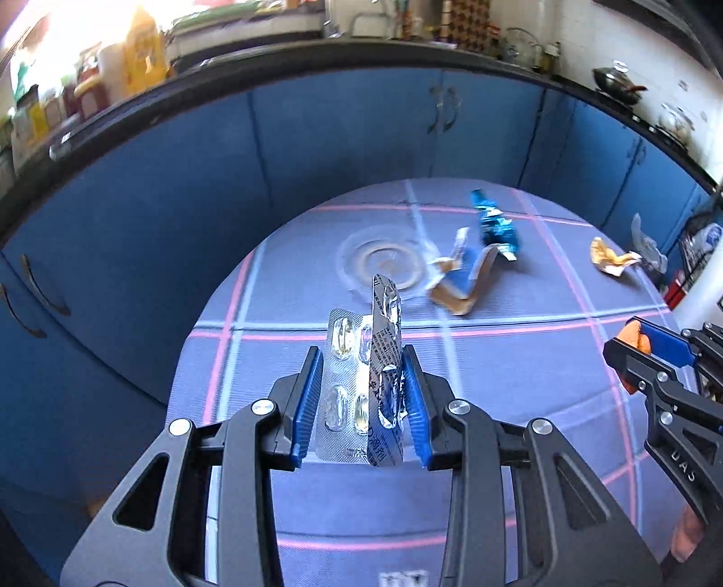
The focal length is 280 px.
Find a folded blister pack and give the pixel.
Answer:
(362, 384)

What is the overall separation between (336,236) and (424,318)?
122 mm

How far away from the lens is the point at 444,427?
7.2 cm

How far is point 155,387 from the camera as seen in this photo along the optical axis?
0.401 metres

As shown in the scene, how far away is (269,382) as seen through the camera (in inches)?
7.16

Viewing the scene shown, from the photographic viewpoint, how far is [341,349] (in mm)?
129

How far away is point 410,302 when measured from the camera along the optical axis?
22.6 cm

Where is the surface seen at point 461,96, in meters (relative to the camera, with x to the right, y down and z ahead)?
(0.218, -0.428, 0.469)

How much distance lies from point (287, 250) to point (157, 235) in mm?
181

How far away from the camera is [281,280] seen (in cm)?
24.0

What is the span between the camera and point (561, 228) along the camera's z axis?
298mm

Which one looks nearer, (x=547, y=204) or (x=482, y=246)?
(x=482, y=246)

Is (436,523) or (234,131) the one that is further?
(234,131)

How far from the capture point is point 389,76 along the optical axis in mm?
342

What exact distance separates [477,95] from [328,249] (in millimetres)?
575

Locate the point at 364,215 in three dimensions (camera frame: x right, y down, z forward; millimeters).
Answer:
(4, -84, 296)

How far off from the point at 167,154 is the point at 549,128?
1.472m

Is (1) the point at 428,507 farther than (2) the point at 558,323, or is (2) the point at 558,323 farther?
(2) the point at 558,323
